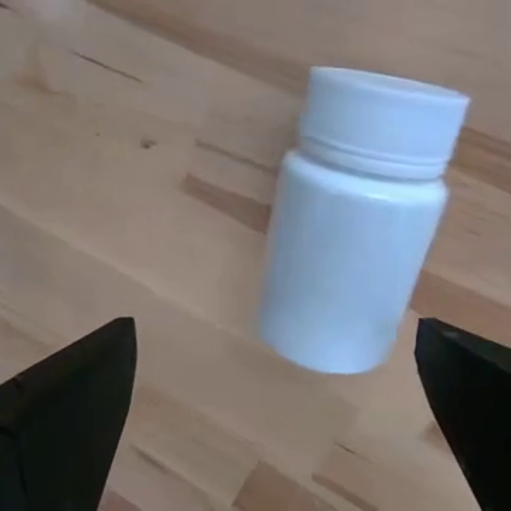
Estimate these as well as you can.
Before approaching the white pill bottle located at <359, 226>, the arm must first move 16 mm right and 27 mm up.
The white pill bottle located at <359, 226> has a depth from the camera of 100 mm.
